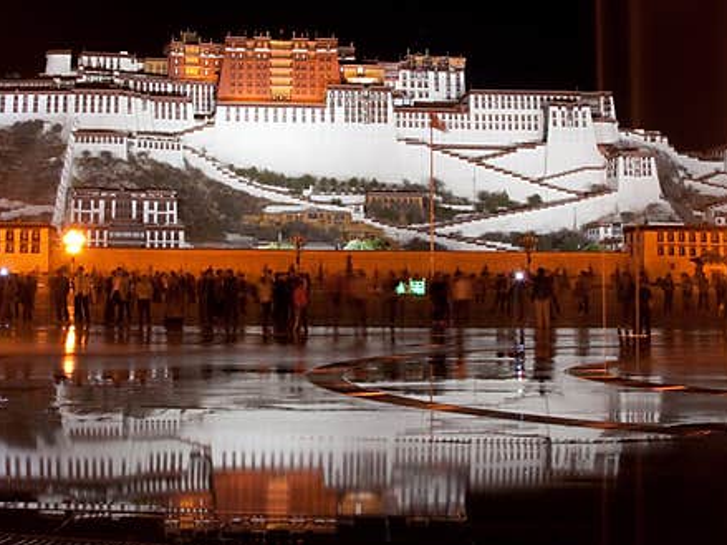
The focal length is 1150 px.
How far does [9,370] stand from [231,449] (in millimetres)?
6834

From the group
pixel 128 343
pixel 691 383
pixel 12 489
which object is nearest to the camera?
pixel 12 489

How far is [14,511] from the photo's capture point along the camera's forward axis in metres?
5.83

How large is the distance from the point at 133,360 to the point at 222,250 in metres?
38.0

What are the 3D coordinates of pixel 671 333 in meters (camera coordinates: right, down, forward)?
(6.34, 1.25, 23.89)

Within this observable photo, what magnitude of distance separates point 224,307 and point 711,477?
57.0 ft

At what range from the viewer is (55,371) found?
529 inches

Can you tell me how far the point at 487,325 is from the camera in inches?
1077

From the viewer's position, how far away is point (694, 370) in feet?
47.7

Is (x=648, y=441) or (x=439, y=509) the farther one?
(x=648, y=441)

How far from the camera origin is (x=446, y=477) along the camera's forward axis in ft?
22.2

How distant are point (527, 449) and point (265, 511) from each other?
2619 mm

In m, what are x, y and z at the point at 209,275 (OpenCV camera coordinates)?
(-3.26, 0.07, 24.11)

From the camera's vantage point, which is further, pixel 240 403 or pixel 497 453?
pixel 240 403

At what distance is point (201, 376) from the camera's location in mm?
13012

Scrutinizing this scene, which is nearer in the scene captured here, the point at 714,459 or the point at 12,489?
the point at 12,489

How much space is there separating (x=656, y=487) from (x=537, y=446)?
5.14 feet

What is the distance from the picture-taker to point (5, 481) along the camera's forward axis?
6.60m

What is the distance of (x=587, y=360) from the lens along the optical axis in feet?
53.3

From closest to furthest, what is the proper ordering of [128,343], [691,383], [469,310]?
[691,383] → [128,343] → [469,310]

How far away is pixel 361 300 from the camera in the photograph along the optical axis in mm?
24502

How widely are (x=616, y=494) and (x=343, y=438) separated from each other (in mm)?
2434

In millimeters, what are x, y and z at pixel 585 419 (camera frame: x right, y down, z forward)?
(1810, 1202, 9480)
